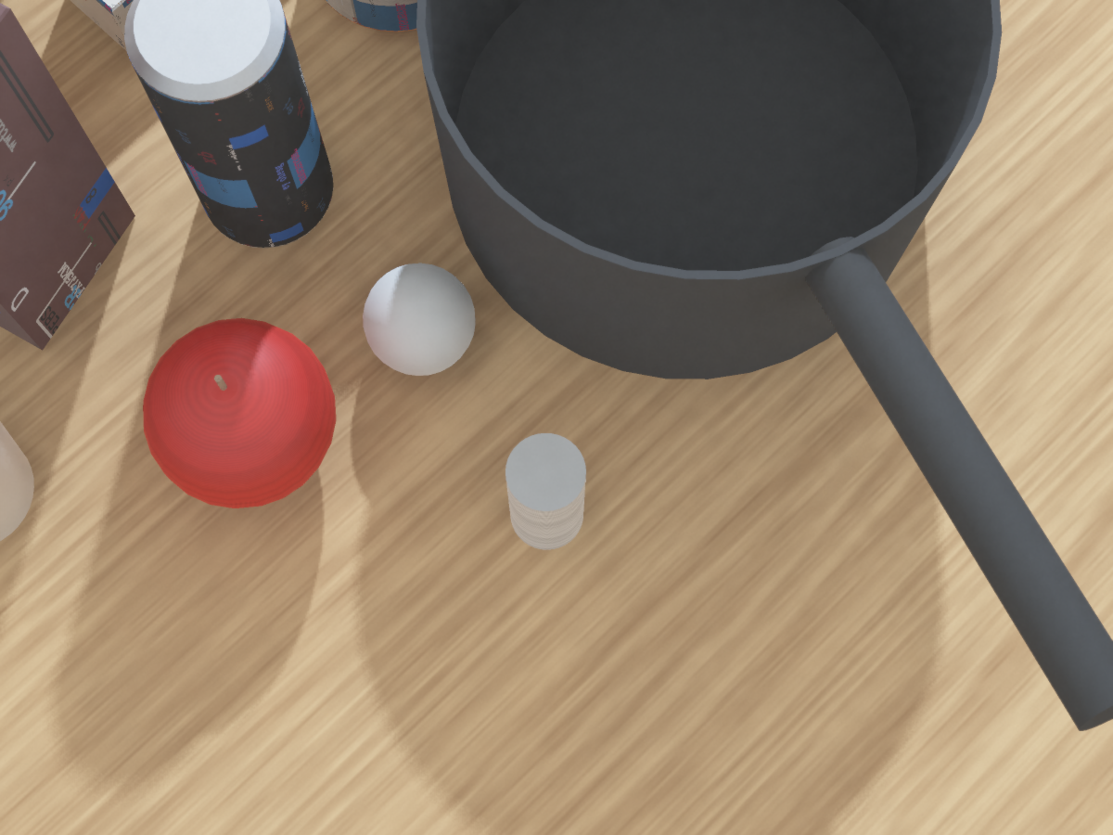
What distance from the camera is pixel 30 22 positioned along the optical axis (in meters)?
0.703

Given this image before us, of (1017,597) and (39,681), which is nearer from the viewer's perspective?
(1017,597)

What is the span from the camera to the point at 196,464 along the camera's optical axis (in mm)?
593

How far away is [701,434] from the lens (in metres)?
0.652

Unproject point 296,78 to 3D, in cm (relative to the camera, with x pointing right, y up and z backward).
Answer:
(-9.0, 11.7, -58.3)

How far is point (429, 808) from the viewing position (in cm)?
61.2

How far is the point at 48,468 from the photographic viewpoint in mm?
648

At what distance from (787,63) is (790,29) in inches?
0.63

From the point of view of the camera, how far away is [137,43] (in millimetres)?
551

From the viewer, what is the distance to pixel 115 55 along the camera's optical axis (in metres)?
0.699

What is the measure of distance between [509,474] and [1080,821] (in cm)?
24.3

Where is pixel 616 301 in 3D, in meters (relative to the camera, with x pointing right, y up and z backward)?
(0.021, 0.040, -0.584)

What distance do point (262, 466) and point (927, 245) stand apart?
0.278 m

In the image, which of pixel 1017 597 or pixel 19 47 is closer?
pixel 1017 597

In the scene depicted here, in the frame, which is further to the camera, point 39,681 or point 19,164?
point 39,681

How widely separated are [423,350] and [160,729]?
17.0cm

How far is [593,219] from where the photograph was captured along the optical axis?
67.3 centimetres

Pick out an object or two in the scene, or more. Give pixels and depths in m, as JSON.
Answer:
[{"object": "cylinder", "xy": [546, 490], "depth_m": 0.580}, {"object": "ball", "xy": [418, 319], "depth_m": 0.621}]
